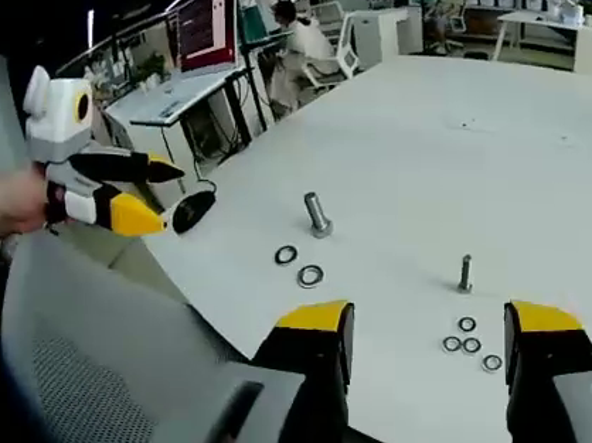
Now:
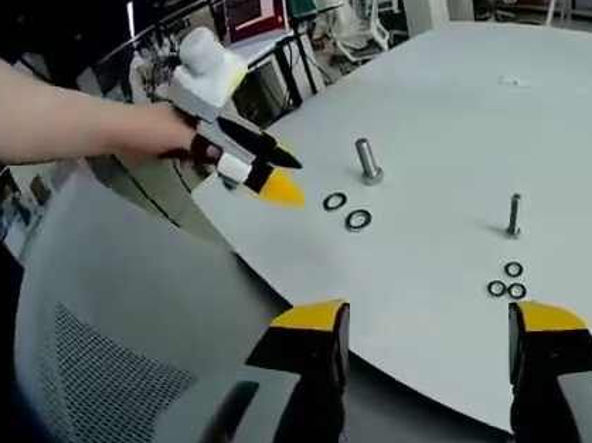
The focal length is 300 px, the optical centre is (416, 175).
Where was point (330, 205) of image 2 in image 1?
[282, 259]
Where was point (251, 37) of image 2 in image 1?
[202, 68]
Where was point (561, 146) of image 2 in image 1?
[510, 194]
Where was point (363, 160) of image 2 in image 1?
[312, 214]
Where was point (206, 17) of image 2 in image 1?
[161, 35]
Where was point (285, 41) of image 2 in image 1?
[234, 76]
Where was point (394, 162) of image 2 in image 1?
[343, 213]
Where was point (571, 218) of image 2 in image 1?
[521, 270]
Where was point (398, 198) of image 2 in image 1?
[349, 252]
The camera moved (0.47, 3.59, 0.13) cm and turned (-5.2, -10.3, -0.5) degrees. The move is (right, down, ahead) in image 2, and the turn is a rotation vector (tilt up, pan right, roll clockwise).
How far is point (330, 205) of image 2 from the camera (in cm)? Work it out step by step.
In image 1: (282, 259)
Lens distortion: too large to triangulate
Depth by eye ≈ 40.7 cm
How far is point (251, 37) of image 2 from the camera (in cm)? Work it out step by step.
In image 1: (202, 68)
Lens distortion: too large to triangulate
Depth by eye ≈ 73.8 cm
